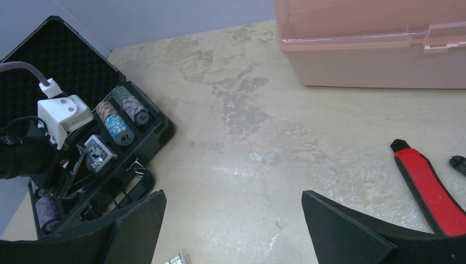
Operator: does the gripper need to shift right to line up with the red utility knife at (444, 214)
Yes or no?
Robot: yes
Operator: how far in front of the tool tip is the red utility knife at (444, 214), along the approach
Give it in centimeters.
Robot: 4.7 cm
